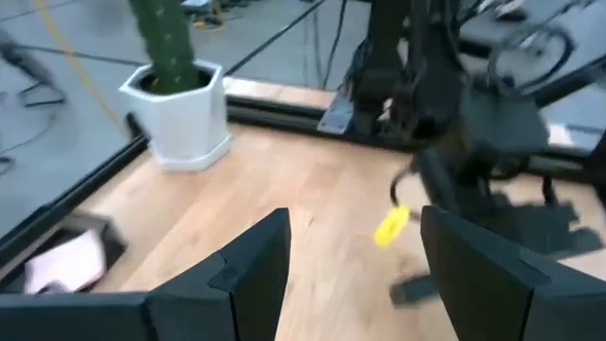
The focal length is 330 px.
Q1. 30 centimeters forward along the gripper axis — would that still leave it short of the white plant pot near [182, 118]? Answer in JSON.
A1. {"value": true}

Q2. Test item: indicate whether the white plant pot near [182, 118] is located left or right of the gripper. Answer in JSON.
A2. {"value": "left"}

